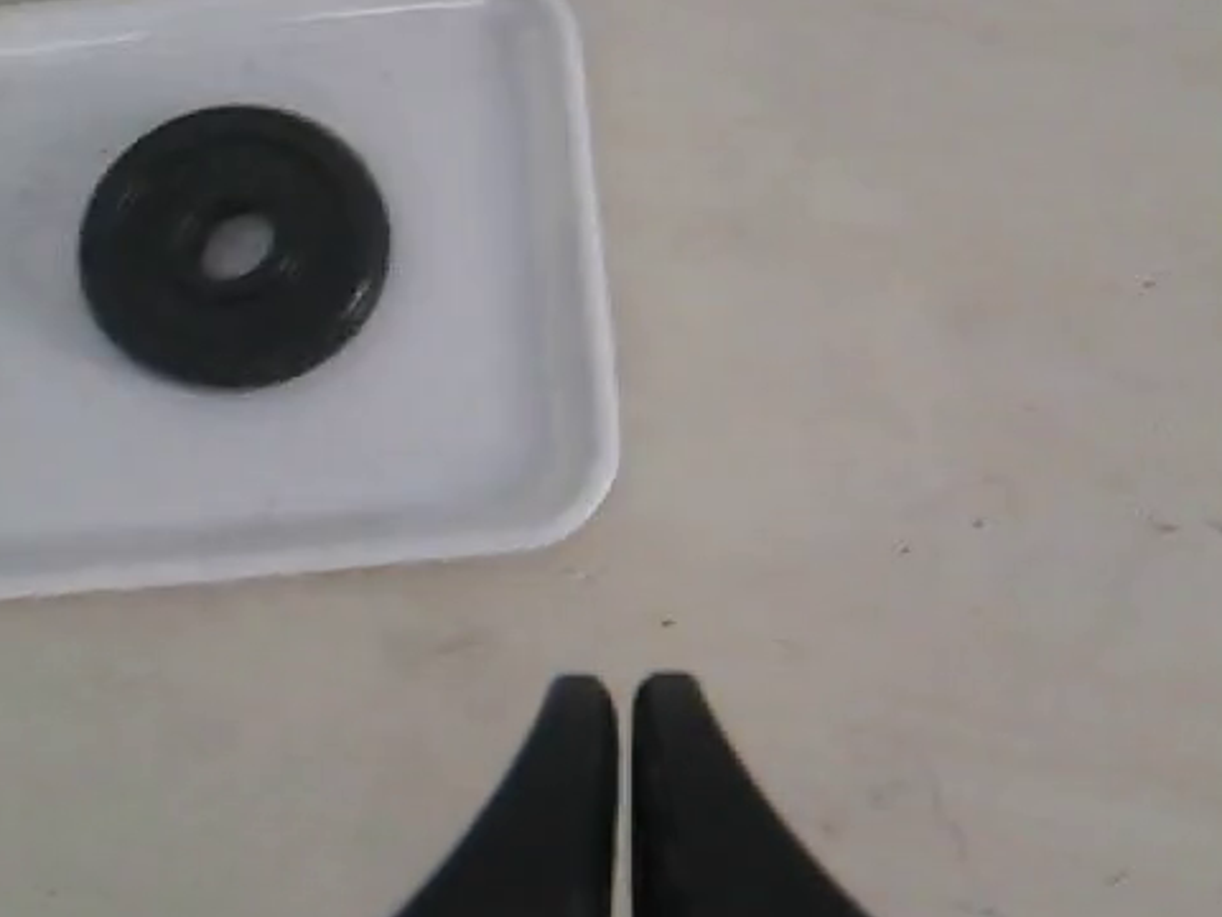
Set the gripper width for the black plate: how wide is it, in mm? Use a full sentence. For the black plate, the width is 91 millimetres.
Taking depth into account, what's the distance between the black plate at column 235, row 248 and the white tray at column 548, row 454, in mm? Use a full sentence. As the crow flies, the black plate to the white tray is 117 millimetres.
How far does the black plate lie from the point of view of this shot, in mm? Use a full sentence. The black plate appears at a camera distance of 384 millimetres.
